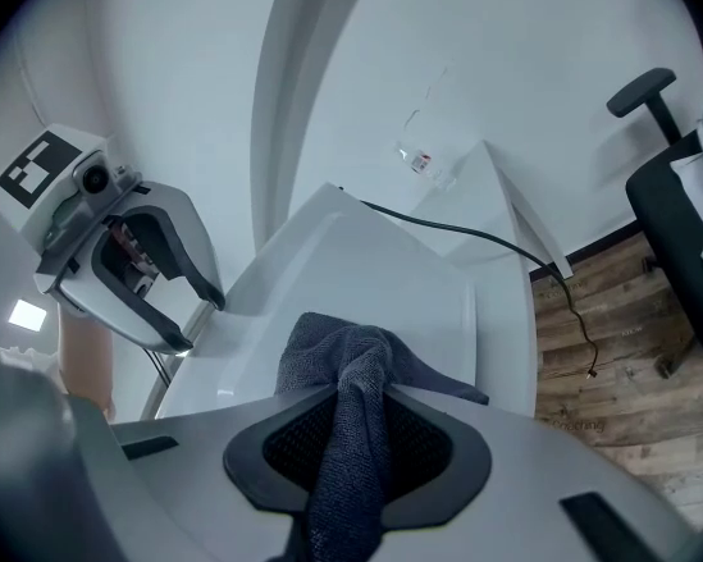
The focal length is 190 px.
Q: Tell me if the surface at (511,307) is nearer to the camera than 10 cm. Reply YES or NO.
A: NO
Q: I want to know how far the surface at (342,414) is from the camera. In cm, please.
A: 8.9 cm
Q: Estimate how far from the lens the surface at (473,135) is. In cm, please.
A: 48.3 cm
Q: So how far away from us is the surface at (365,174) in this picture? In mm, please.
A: 775 mm
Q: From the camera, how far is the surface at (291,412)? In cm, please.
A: 6.8 cm
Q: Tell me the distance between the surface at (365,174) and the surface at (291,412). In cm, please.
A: 87.7 cm
